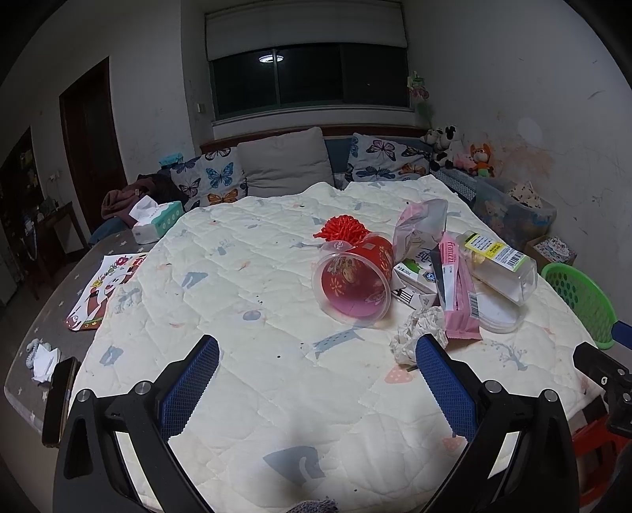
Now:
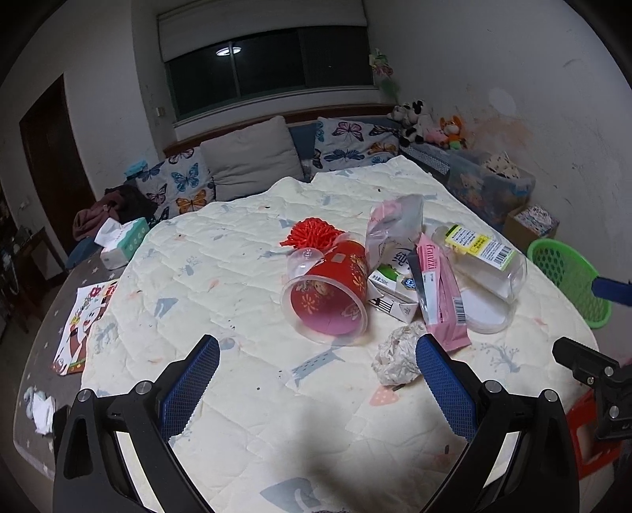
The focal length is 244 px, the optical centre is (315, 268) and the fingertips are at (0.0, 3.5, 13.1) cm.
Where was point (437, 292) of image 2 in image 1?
[454, 283]
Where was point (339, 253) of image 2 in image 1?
[369, 243]
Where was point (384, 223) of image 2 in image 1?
[411, 220]
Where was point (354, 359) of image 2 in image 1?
[373, 339]
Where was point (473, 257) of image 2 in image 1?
[489, 260]
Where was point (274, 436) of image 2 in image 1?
[287, 401]
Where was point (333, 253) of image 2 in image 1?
[363, 242]
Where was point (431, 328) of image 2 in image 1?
[447, 314]
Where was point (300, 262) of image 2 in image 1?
[331, 252]
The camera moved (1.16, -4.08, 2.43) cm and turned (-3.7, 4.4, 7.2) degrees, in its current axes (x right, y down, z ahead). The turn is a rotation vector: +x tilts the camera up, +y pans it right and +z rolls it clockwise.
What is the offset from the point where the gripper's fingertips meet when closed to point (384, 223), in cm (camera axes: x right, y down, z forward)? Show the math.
In image 1: (411, 220)
Lens distortion: too large to triangulate
Estimated depth ≈ 25.5 cm
Right of the camera ≈ 7.5 cm
Down from the camera ≈ -4.8 cm
From the fingertips = (right, down, depth) - fingertips = (7.5, -4.8, 25.5) - (0.0, 3.5, 13.1) = (7.5, -8.3, 12.4) cm
Is that point where the fingertips would close? no
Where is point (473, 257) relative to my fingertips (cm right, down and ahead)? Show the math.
In image 1: (489, 260)
Lens distortion: too large to triangulate
Estimated depth ≈ 24.3 cm
Right of the camera ≈ 18.7 cm
Down from the camera ≈ -1.3 cm
From the fingertips = (right, down, depth) - fingertips = (18.7, -1.3, 24.3) - (0.0, 3.5, 13.1) = (18.7, -4.8, 11.2) cm
Is that point where the fingertips would close? no
